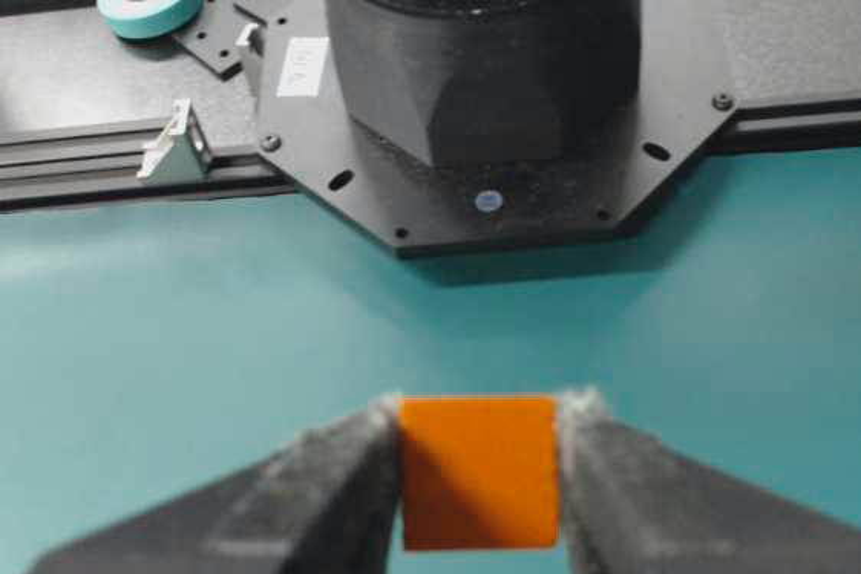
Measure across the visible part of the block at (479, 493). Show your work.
True span ≈ 2.4 cm
Endpoints: (477, 397), (481, 548)
Apparent span = √((481 − 477)² + (548 − 397)²) = 151 px
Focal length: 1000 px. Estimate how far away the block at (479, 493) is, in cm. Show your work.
Distance = focal length × true span / apparent span = 1000 × 2.4 / 151 = 15.9 cm
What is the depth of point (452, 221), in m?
0.399
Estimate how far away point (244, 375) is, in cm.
39.2
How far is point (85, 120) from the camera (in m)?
0.492
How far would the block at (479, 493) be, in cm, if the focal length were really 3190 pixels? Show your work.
Distance = focal length × true span / apparent span = 3190 × 2.4 / 151 = 50.7 cm
